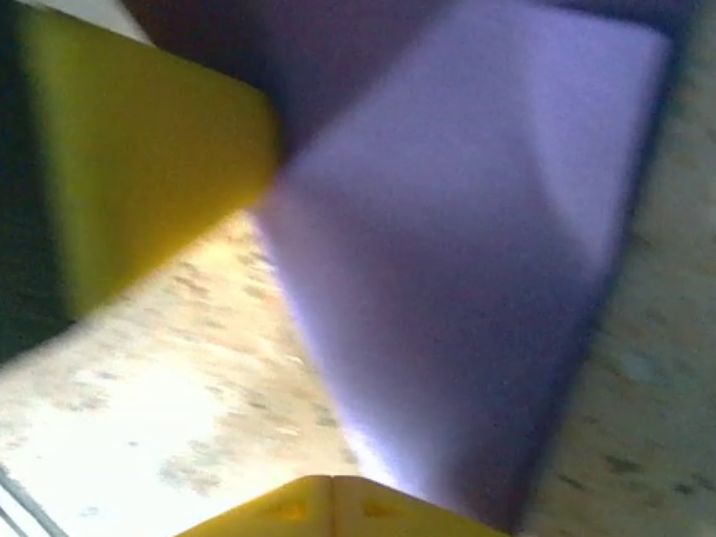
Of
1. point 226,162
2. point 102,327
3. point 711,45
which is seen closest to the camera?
point 711,45

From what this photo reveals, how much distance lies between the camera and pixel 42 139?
67 mm

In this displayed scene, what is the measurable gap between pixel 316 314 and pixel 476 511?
3.9 cm

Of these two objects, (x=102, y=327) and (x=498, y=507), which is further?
(x=102, y=327)

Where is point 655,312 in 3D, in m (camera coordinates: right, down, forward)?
(0.033, 0.005, 0.075)

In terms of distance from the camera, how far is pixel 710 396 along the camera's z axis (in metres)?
0.074

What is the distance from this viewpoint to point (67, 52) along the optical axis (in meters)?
0.066

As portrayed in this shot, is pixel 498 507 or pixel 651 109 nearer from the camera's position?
pixel 651 109

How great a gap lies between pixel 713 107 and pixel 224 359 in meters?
0.090

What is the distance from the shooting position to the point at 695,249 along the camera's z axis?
71 mm

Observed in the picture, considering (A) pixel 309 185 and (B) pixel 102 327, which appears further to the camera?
(B) pixel 102 327

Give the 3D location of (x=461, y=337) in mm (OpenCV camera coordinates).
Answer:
(14, 10, 91)

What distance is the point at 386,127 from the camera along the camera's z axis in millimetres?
89

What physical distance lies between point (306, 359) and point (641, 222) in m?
0.058

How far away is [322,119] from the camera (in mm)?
94

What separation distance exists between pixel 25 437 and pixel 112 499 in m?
0.044

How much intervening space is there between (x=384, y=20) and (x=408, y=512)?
6.1 cm

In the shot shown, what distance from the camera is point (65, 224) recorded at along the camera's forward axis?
0.070 metres

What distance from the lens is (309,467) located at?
4.65 inches

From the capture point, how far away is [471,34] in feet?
0.256

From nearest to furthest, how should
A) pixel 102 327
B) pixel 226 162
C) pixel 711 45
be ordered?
1. pixel 711 45
2. pixel 226 162
3. pixel 102 327

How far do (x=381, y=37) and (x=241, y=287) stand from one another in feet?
0.166

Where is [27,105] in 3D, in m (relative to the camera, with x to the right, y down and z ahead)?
(-0.034, -0.017, 0.065)
